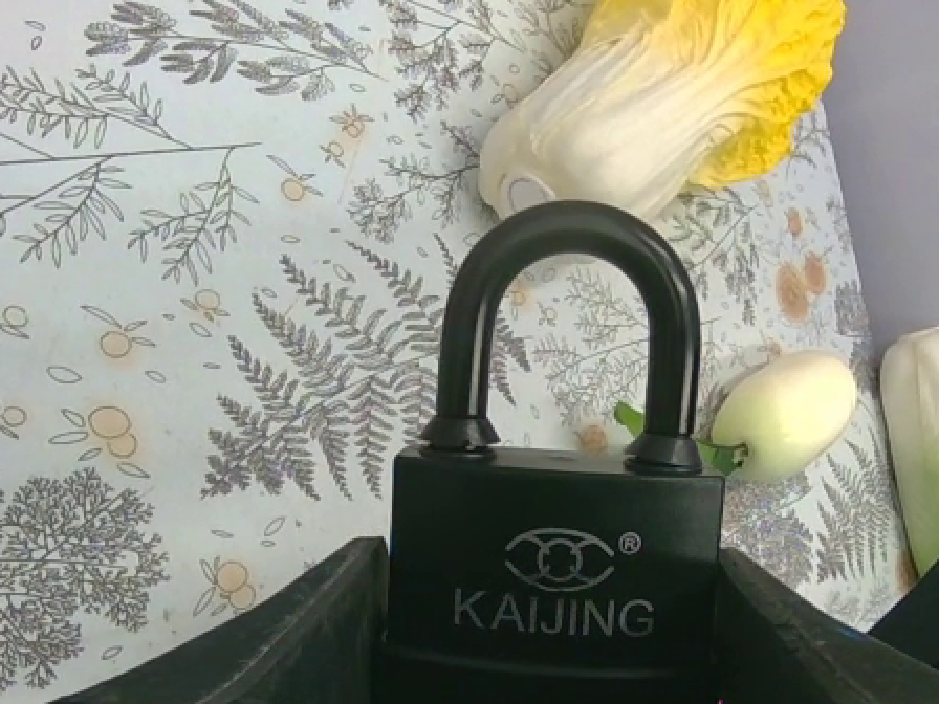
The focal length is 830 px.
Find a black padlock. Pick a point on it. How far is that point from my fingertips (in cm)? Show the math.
Where the fingertips would meet: pixel (548, 565), depth ≈ 14.9 cm
Black padlock: pixel (546, 642), depth ≈ 12.7 cm
Forward = object depth − fingertip depth = 12.7 − 14.9 = -2.2 cm
Right of the fingertips ≈ 0.0 cm
Down from the fingertips ≈ 0.9 cm
Distance = √(forward² + right² + down²) = √((-2.2)² + 0.0² + 0.9²) = 2.4 cm
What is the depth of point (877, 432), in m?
0.614
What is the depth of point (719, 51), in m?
0.355
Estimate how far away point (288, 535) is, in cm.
27.9
